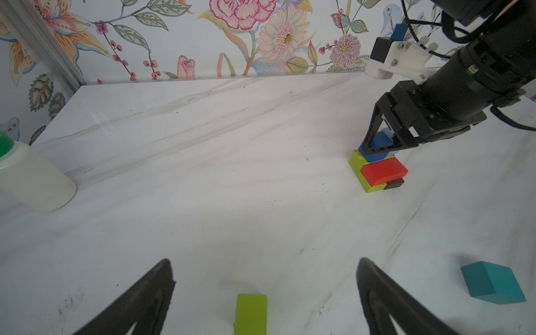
fingertip distance (the red block seen at (384, 171)) (cm) ... 26.6
